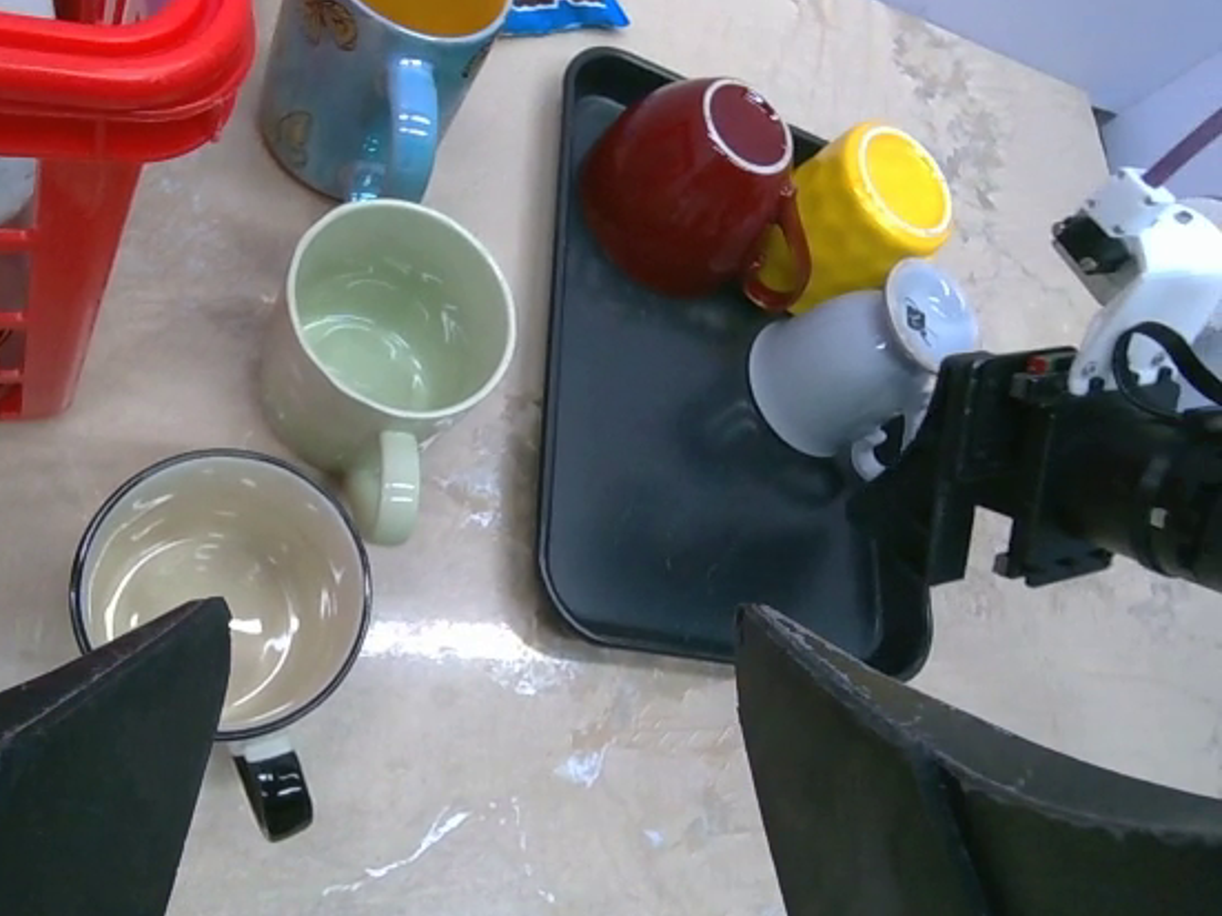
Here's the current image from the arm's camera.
[request] Which object lies further away from the lens, the black plastic tray or the pale green ceramic mug near (395, 320)? Answer in a sentence.
[reply] The black plastic tray, it's more distant.
[request] the red mug near (686, 189), width
Give it in centimetres. Tell me briefly.
[reply] Maybe 10.8cm.
[request] What's the distance to the red mug near (686, 189) from the camera position (centimetres)? Tell me briefly.
[reply] Roughly 43.4cm from the viewpoint.
[request] What depth does the camera see the white mug near (846, 367) at (centimetres)? Tell me briefly.
[reply] 44.5cm.
